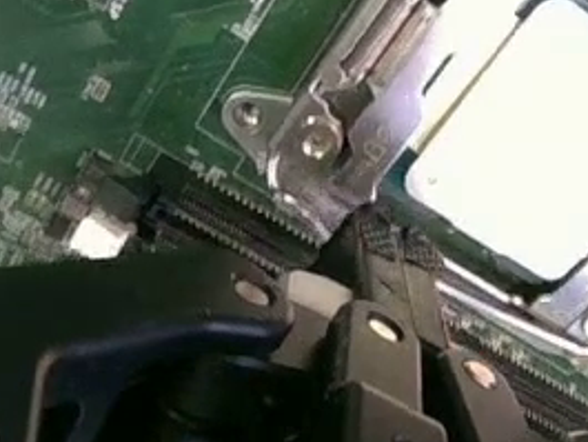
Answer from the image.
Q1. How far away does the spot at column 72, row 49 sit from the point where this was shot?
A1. 16.2cm

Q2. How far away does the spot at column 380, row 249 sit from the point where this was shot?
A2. 14.7cm

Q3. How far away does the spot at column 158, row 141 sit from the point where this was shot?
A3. 17.0cm

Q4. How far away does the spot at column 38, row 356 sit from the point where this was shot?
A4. 8.2cm

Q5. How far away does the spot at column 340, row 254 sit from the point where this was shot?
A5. 15.1cm

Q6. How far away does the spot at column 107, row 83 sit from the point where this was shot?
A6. 16.5cm

